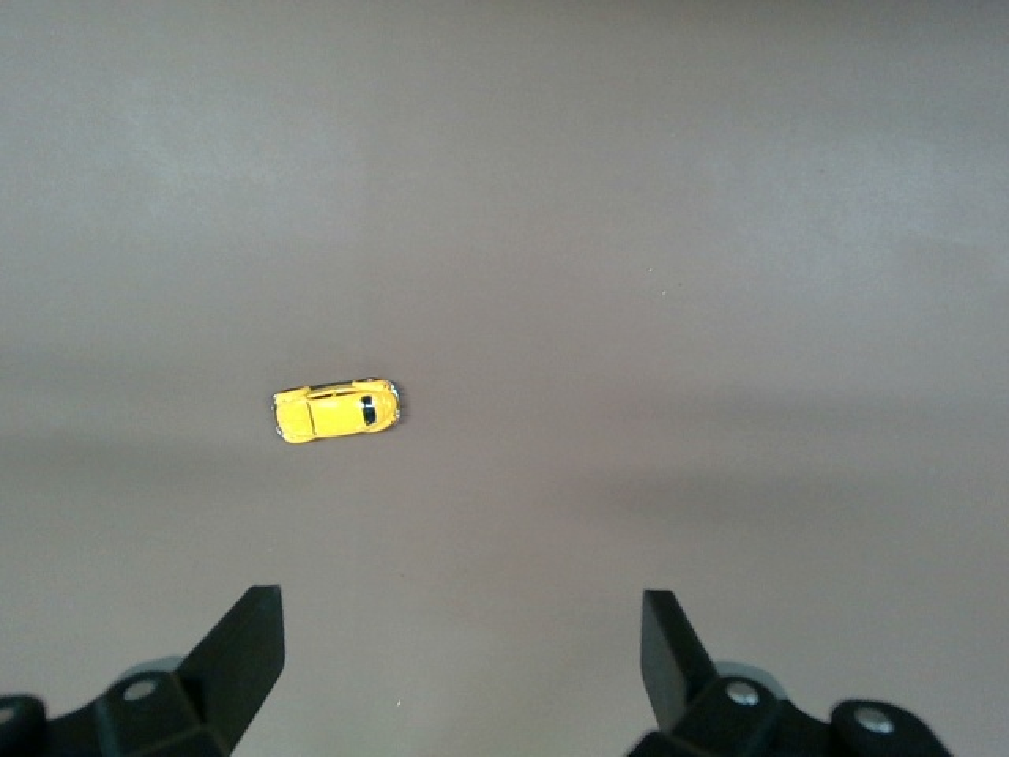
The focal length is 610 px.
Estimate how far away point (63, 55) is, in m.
0.483
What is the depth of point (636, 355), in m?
0.538
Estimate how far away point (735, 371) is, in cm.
54.1
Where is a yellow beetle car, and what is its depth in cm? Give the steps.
Position in the image: (363, 406)
Opposite edges: (276, 418), (399, 401)
Span in pixels = sqrt((399 - 276)^2 + (418 - 401)^2) = 124 px
Physical span: about 10.7 cm
Distance from the camera = focal length * physical span / span in pixels = 610 * 10.7 / 124 = 52.6 cm
